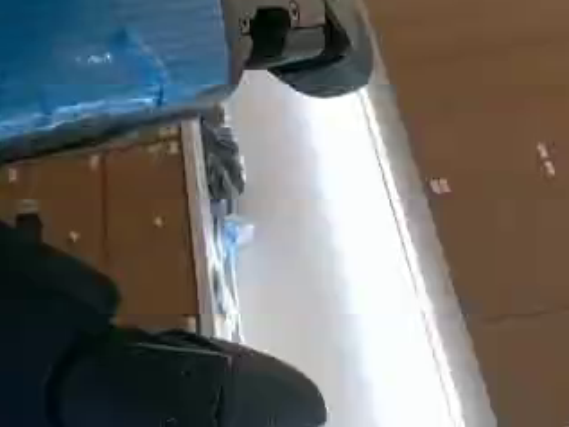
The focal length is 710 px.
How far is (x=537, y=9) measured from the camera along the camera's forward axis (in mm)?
2557

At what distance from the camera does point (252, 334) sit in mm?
2277

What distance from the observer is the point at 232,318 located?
222.7cm

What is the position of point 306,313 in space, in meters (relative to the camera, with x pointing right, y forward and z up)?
(0.070, 2.315, -0.330)

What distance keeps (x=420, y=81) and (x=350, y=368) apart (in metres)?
0.989

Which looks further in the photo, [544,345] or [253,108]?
[253,108]

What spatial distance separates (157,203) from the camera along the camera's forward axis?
7.112 feet

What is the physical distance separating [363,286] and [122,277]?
80.8 centimetres

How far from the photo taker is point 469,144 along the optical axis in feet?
7.367

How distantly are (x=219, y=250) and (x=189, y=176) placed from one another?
0.883 ft

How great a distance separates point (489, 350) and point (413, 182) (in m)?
0.611

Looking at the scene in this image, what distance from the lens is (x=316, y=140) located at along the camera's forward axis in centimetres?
274.0

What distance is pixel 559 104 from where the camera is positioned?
229.5 centimetres

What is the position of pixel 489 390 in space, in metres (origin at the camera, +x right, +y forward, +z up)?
(0.517, 1.778, -0.448)

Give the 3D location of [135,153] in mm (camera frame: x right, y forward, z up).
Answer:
(-484, 2283, 193)

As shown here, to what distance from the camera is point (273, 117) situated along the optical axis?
2.825m

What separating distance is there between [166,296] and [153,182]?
420mm

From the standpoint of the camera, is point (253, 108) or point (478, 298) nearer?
point (478, 298)

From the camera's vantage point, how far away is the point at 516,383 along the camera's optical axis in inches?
70.21

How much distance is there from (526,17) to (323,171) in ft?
2.902
